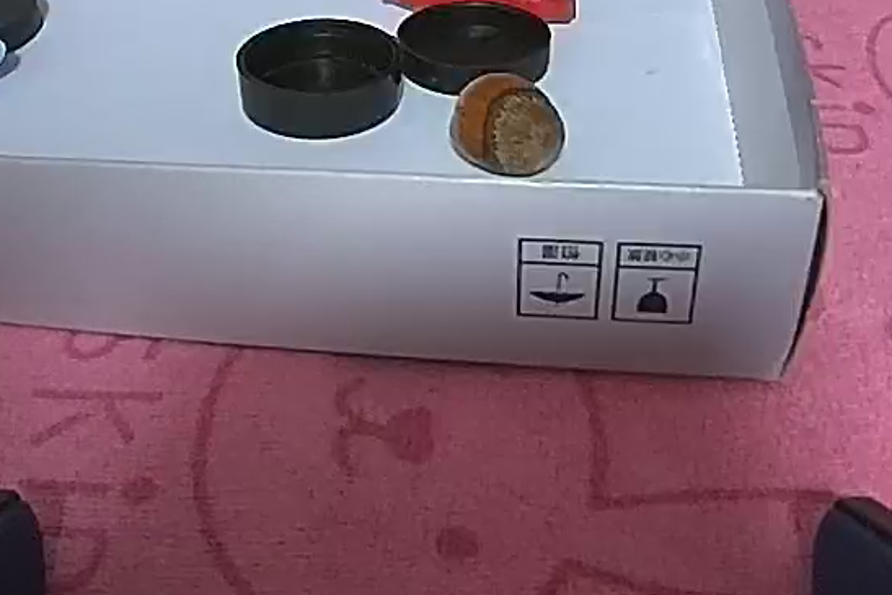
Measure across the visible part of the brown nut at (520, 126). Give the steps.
True span ≈ 2.1 cm
Endpoints: (450, 126), (563, 126)
Apparent span = 563 - 450 = 113 px
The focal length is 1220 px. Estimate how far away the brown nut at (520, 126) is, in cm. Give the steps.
Distance from the camera = focal length · true span / apparent span = 1220 · 2.1 / 113 = 22.7 cm
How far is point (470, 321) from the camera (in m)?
0.18
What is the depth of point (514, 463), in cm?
17.4
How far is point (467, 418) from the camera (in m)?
0.18
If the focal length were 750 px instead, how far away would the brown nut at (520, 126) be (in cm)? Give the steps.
Distance from the camera = focal length · true span / apparent span = 750 · 2.1 / 113 = 13.9 cm
